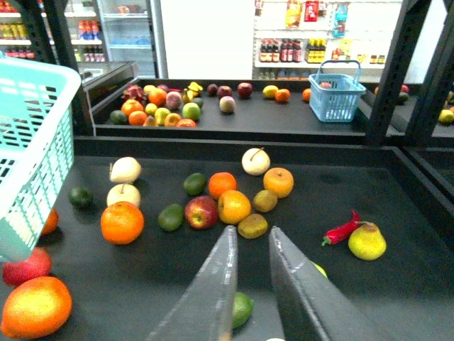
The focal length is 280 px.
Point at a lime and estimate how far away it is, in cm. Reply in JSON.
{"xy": [241, 309], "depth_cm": 47.3}
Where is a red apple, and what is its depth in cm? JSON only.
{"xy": [200, 212], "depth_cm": 66.1}
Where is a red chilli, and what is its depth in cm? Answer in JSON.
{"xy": [342, 229], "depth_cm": 66.1}
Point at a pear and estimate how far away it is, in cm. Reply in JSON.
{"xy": [367, 242], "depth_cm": 58.8}
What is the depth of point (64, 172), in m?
0.468
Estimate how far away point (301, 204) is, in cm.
78.2
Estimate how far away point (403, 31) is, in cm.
76.1
